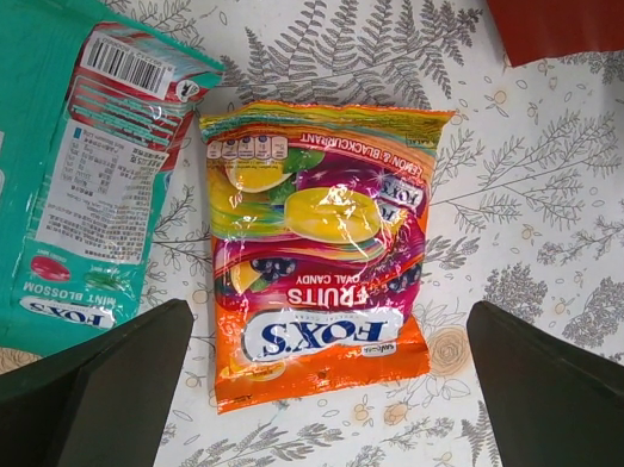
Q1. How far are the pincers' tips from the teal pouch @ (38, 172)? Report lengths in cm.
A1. 15.3 centimetres

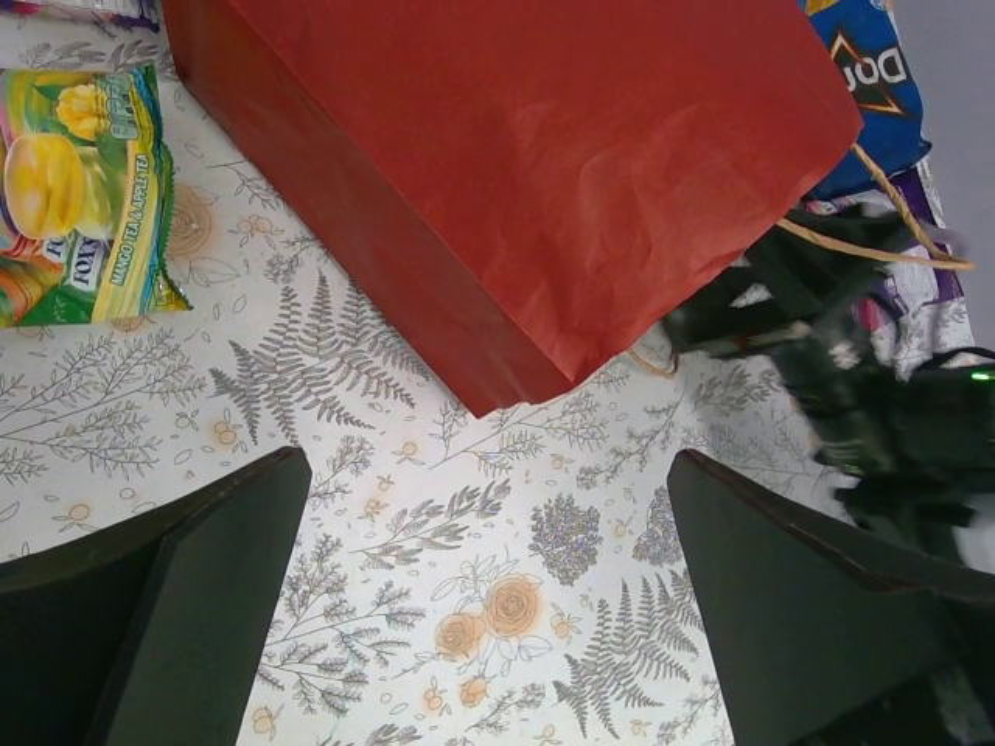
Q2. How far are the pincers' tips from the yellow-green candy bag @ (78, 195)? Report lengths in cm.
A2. 26.8 centimetres

